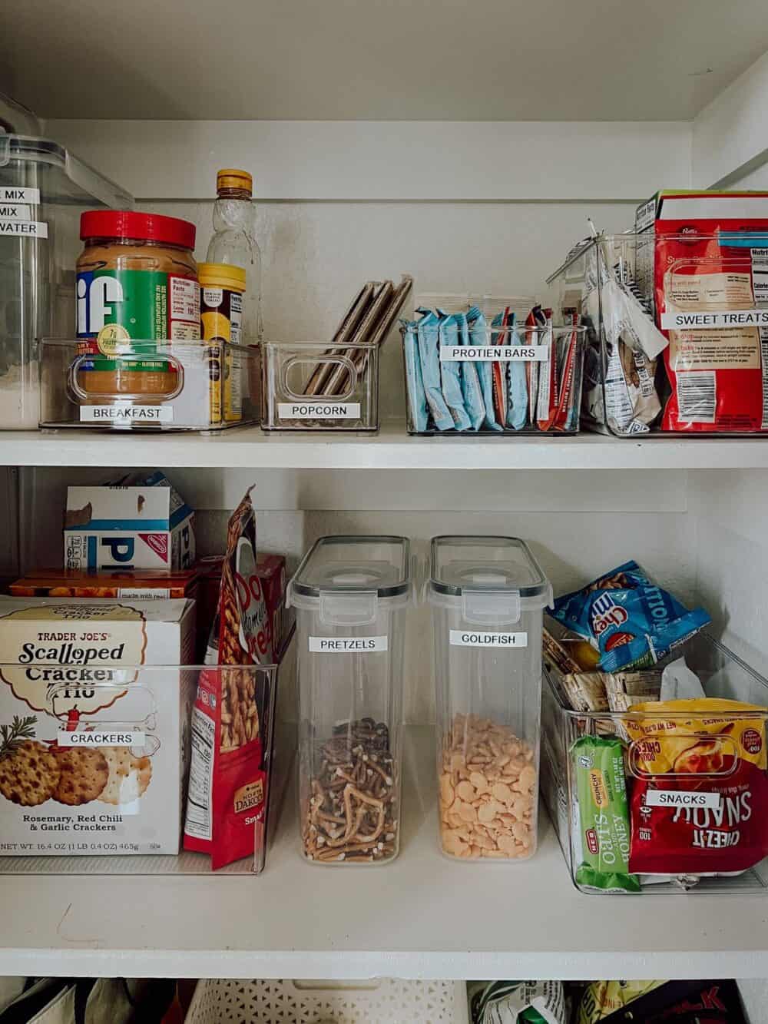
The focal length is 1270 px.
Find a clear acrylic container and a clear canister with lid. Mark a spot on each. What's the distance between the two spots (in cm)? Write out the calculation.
Clear acrylic container: pixel (349, 697), depth ≈ 104.7 cm
Clear canister with lid: pixel (488, 694), depth ≈ 104.8 cm
Offset in the image plane ≈ 11.5 cm
Depth offset = 104.8 - 104.7 = 0.1 cm
Straight-line distance = √(offset in the image plane² + depth offset²) = √(11.5² + 0.1²) = 11.5 cm
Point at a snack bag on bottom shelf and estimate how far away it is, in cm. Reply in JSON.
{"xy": [233, 709], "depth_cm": 101.8}
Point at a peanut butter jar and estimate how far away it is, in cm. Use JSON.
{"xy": [134, 300], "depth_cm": 99.9}
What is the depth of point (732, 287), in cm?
97.5
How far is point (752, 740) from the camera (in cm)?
99.6
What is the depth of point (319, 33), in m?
1.021
